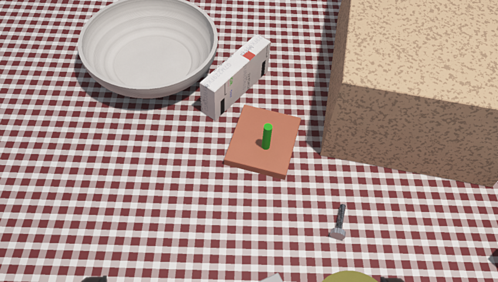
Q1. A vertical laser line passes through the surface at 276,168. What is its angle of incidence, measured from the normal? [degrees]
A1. 0 degrees.

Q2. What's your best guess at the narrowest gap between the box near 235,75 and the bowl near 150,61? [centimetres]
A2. 1.1 centimetres.

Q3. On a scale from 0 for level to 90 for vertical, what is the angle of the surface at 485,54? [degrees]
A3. 0 degrees.

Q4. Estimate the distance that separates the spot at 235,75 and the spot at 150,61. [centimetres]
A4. 10.3 centimetres.

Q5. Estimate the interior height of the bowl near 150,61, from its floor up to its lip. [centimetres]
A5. 3.3 centimetres.

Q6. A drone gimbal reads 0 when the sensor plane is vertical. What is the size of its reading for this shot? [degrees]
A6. 54 degrees.

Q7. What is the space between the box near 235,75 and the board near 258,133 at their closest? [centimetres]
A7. 1.2 centimetres.

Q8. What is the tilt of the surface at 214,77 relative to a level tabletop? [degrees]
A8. 0 degrees.

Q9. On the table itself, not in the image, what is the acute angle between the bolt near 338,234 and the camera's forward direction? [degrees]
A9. 12 degrees.

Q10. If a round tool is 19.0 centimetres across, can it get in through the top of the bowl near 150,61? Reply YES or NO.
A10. NO.

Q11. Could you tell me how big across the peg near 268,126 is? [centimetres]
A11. 0.7 centimetres.

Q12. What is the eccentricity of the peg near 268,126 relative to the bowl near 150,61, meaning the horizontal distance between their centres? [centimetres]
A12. 15.1 centimetres.

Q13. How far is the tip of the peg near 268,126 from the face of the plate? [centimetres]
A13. 2.9 centimetres.

